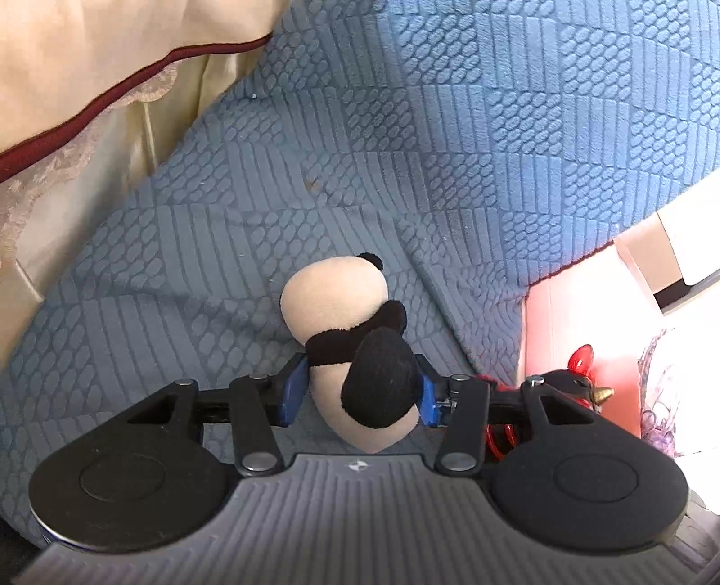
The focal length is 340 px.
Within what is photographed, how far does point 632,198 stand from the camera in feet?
0.753

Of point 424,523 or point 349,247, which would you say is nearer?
point 424,523

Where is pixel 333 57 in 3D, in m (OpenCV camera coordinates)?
(-0.023, -0.185, 0.227)

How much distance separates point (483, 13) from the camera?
17.3 cm

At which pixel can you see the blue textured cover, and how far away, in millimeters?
(450,135), 266 millimeters

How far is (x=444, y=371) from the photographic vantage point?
255mm

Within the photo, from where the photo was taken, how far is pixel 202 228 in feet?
0.637

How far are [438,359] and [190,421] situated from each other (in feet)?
0.692

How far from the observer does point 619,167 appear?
0.716 feet

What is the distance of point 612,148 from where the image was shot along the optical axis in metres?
0.211

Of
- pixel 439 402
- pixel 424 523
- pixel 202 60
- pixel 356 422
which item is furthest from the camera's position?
pixel 202 60

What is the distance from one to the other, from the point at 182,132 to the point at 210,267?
0.143 metres

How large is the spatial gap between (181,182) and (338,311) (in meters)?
0.144

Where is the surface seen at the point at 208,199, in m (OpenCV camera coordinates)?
(-0.102, -0.058, 0.203)

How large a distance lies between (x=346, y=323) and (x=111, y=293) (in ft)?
0.437

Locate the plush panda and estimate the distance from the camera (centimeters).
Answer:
(347, 347), 14.6 centimeters

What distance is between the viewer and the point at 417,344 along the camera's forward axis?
251 millimetres

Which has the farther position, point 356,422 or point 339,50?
point 339,50

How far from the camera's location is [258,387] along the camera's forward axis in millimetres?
102
